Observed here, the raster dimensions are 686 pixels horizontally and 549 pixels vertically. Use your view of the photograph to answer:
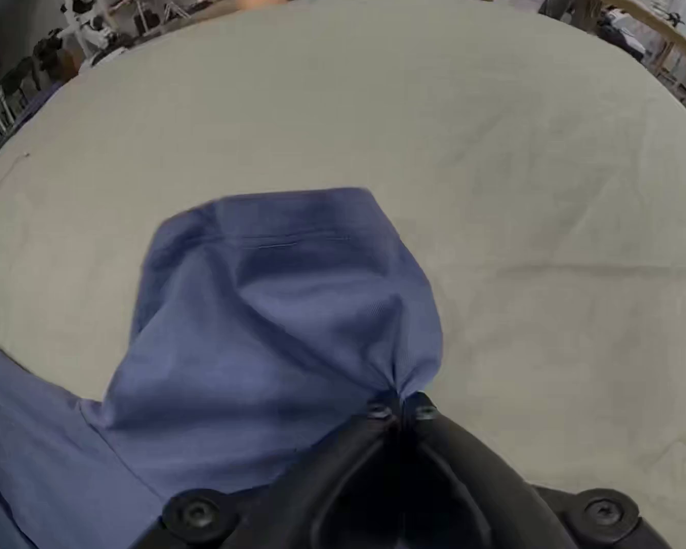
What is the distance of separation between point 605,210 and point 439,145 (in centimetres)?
11.6

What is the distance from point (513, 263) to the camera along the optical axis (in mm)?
124

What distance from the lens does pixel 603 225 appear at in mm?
123

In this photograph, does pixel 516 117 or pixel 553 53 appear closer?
pixel 516 117

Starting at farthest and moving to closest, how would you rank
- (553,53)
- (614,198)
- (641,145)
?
(553,53)
(641,145)
(614,198)

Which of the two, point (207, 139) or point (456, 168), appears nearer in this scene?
point (456, 168)

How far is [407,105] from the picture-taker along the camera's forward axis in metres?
0.18

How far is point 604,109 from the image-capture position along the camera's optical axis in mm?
178

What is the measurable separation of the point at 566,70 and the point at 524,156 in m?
0.23

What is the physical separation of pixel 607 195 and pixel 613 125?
12.2cm

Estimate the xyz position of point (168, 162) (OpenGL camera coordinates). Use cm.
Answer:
(-13.3, 8.0, -18.5)

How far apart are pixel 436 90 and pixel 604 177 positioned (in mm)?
144

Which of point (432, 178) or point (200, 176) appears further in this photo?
point (200, 176)

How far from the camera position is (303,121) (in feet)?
0.60

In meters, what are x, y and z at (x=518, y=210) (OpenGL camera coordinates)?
(0.093, 0.035, -0.134)

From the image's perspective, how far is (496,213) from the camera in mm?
135

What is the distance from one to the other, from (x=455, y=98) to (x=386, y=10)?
0.30m

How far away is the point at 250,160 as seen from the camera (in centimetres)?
17.1

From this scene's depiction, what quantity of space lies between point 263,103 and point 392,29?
207mm

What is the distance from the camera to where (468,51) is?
228 mm

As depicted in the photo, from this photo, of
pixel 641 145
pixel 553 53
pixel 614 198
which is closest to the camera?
pixel 614 198

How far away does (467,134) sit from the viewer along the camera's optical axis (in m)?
0.16

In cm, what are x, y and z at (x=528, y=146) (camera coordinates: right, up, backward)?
(12.0, 8.7, -15.4)
